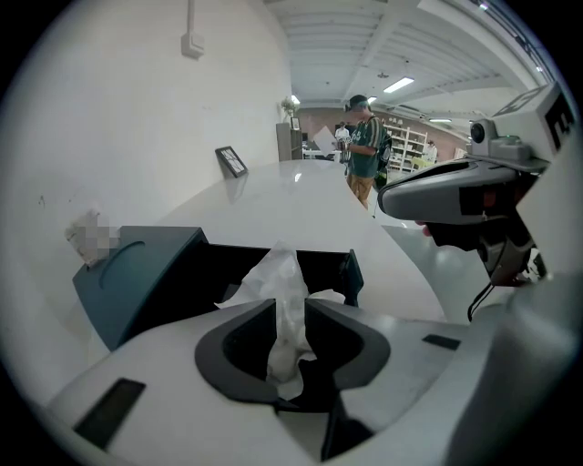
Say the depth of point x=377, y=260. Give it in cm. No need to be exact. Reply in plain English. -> That's 18 centimeters.
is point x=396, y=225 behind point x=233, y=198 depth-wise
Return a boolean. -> true
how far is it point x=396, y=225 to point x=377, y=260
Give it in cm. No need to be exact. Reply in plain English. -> I'd say 213 centimeters.
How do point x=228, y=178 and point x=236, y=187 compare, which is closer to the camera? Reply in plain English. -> Point x=236, y=187, I think.
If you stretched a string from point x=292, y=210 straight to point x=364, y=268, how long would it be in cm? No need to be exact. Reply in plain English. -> Around 19 centimeters.
